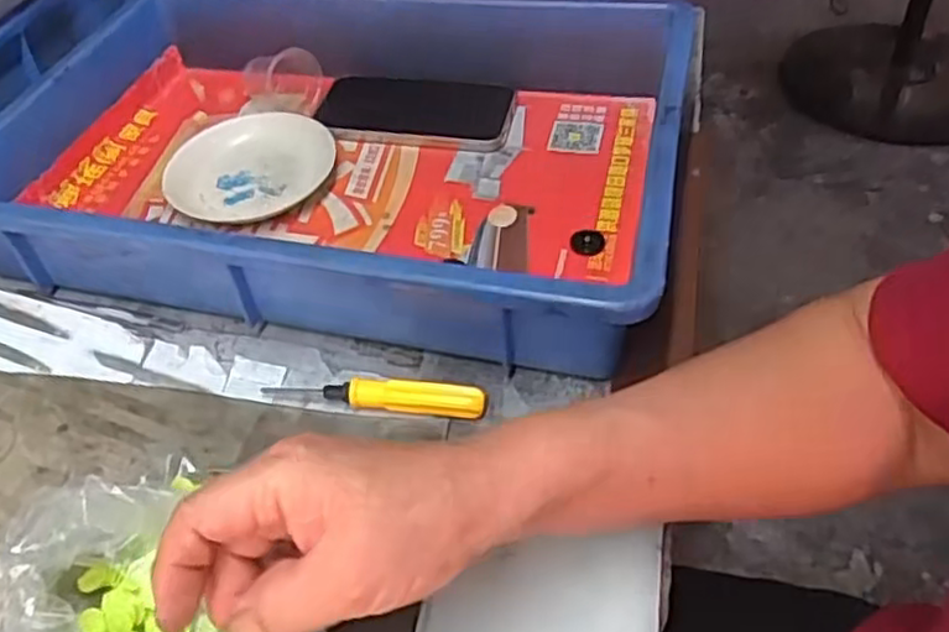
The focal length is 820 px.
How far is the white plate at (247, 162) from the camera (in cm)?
59.3
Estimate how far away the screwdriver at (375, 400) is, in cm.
42.7
